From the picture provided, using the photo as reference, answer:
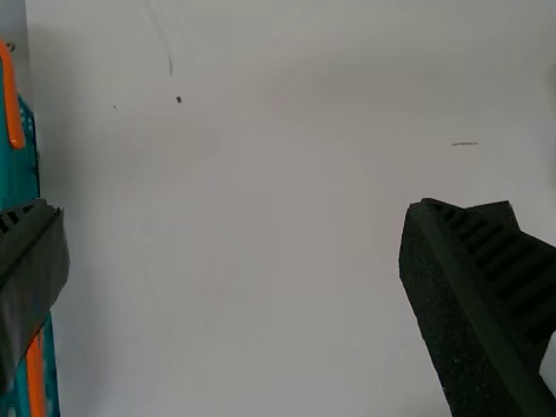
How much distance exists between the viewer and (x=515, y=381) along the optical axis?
0.068 m

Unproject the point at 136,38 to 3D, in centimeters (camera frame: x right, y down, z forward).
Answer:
(-13.3, -15.9, 41.4)

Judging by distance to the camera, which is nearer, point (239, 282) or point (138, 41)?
point (239, 282)

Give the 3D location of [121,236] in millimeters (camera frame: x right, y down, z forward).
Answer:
(-127, 22, 372)

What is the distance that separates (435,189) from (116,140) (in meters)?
0.277

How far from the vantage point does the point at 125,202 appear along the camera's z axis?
379 millimetres

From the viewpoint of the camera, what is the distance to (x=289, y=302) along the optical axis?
366 millimetres

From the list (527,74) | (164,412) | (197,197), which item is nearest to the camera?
(164,412)

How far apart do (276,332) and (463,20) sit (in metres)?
0.337

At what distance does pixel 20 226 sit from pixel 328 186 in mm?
308

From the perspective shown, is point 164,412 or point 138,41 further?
point 138,41

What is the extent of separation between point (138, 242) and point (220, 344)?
10.4 cm

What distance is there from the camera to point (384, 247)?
379mm

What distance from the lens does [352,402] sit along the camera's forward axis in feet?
1.150

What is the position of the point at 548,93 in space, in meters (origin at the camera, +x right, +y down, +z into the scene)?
(0.249, -0.106, 0.418)

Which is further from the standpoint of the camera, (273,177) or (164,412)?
(273,177)

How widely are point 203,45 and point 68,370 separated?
0.964 ft

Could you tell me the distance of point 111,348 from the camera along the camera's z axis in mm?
353

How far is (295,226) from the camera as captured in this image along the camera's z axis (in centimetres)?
37.9

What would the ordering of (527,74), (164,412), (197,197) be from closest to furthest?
(164,412)
(197,197)
(527,74)

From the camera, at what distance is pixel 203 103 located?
40.2 cm

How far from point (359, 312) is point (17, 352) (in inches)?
11.96

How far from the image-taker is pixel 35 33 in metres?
0.412
